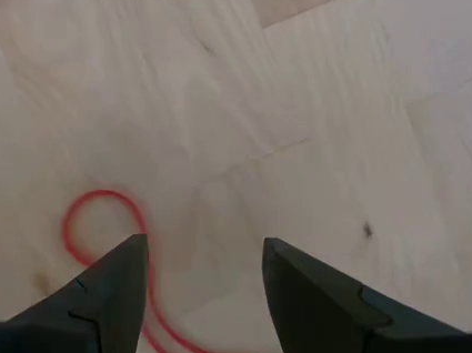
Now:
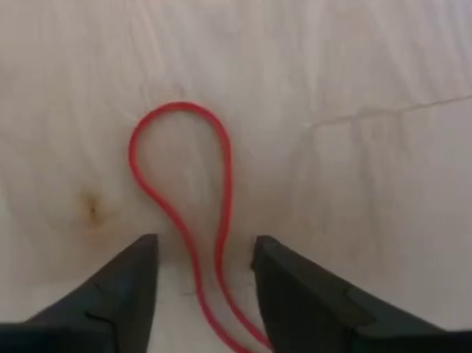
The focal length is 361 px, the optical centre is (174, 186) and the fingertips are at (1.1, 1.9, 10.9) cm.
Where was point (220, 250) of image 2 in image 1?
[151, 293]
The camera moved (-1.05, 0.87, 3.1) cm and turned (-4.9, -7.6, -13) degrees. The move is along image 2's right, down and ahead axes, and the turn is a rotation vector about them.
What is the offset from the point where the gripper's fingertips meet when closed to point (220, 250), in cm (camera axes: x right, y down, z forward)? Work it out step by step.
In image 1: (151, 293)
Lens distortion: small
With the camera's turn undone = (151, 293) rotated by (4.9, 7.6, 13) degrees = (179, 258)
Parallax in x = 179 - 220 = -41 px
Pixels from centre = 179 - 174 = 5 px
Depth = (focal length * move right - pixels from centre * move ahead) / parallax = (361 * (-1.05) - 5 * 3.1) / (-41) = (-379.05 - 15.5) / (-41) = -394.55 / (-41) = 9.6 cm
Right of the camera = (x - centre x) * depth / focal length = (220 - 174) * 9.6 / 361 = 1.2 cm
Down from the camera = (y - centre y) * depth / focal length = (250 - 186) * 9.6 / 361 = 1.7 cm
Offset = (right, down, depth) - fingertips = (1.2, 1.7, 9.6) - (1.1, 1.9, 10.9) = (0.1, -0.2, -1.3) cm
If I closed now, would that point be between the fingertips? yes
